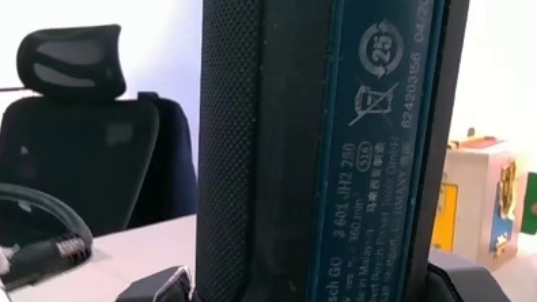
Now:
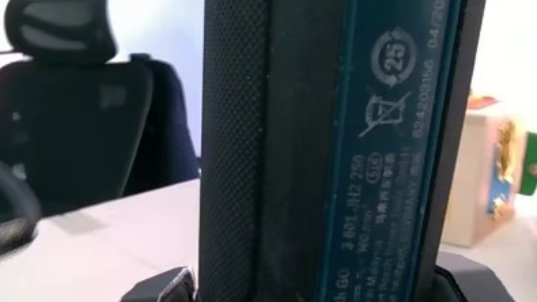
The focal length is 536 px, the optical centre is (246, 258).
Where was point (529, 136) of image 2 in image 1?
[531, 176]
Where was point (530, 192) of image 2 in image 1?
[533, 231]
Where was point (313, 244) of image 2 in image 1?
moved
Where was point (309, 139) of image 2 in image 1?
moved
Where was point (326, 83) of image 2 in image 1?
moved
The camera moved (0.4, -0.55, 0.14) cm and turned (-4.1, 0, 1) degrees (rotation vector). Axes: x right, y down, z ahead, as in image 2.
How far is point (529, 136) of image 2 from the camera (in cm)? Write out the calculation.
Match in image 1: (531, 176)
Lens distortion: small
With the camera's turn undone = (531, 176) rotated by (4.1, 0, -1) degrees = (533, 131)
Shift in y = 131 - 136 = -5 px, too small to triangulate
Depth ≈ 59.6 cm
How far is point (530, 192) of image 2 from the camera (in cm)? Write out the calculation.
Match in image 1: (533, 231)
Lens distortion: small
With the camera's turn undone = (533, 231) rotated by (4.1, 0, -1) degrees = (534, 187)
Shift in y = 187 - 192 = -5 px, too small to triangulate
Depth ≈ 62.5 cm
